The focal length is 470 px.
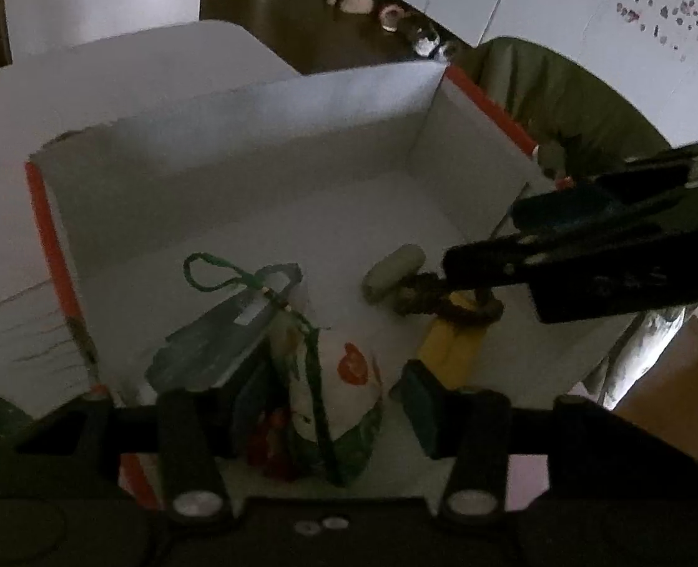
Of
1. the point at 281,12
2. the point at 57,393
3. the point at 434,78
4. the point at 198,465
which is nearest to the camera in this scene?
the point at 198,465

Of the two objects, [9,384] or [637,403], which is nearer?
[9,384]

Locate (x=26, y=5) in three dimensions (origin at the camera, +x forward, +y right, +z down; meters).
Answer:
(0.712, -0.735, -0.618)

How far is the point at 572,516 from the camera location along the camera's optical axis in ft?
0.18

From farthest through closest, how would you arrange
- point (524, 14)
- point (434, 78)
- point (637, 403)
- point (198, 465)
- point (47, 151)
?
1. point (524, 14)
2. point (637, 403)
3. point (434, 78)
4. point (47, 151)
5. point (198, 465)

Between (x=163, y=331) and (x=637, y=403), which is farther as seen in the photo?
(x=637, y=403)

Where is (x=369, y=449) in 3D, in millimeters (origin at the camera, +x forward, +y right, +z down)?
(189, 9, 72)

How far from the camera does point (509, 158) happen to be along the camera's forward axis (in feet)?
0.90

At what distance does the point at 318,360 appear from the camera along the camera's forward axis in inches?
7.41

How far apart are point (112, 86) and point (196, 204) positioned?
7.69 inches

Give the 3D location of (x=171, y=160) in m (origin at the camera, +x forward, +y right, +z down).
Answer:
(0.219, -0.092, -0.063)

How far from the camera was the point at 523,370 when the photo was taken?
0.935 ft

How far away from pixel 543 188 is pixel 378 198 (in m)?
0.12

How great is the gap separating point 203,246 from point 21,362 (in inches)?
5.27

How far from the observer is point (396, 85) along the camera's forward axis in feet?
0.90

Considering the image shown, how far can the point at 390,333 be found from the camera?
0.28 meters

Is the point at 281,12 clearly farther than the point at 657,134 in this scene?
Yes

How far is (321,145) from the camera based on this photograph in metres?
0.28

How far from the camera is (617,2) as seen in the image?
1.15 metres

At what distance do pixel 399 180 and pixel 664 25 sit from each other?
143.3 centimetres

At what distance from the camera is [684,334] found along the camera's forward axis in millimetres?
1389

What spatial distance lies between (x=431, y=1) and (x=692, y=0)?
1126 millimetres

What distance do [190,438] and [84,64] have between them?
1.395 feet
